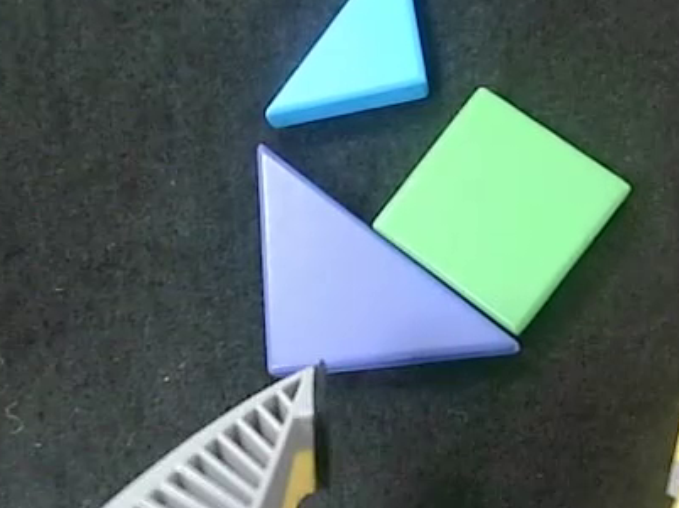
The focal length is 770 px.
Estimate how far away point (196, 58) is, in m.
0.171
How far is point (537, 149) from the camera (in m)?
0.141
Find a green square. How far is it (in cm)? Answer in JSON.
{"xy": [502, 208], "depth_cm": 14.0}
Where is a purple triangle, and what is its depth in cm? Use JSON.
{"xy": [338, 286], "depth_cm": 14.2}
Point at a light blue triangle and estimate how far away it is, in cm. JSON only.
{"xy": [355, 44], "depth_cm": 15.5}
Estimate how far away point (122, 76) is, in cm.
17.3
